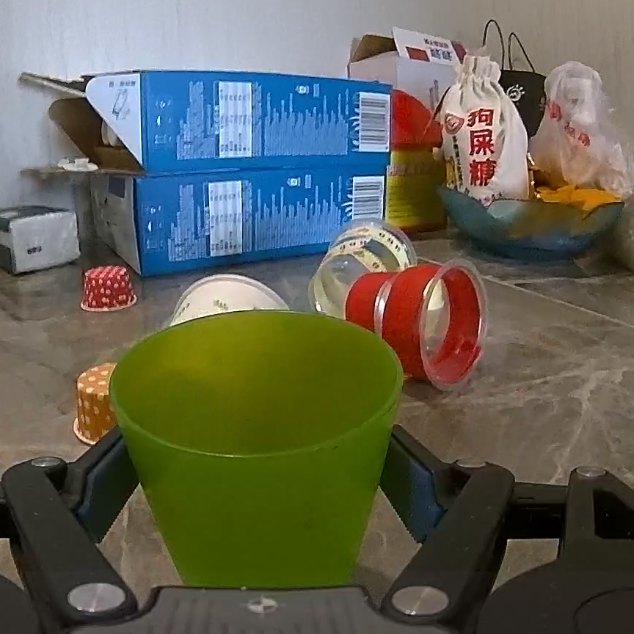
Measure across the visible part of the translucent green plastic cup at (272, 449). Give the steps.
Physical size: about 5.6 cm
Opposite edges: (127, 447), (385, 451)
Size in the image = sqrt((385 - 127)^2 + (451 - 447)^2) = 258 px
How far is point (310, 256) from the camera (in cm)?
63.2
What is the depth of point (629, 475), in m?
0.21
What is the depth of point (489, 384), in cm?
31.6
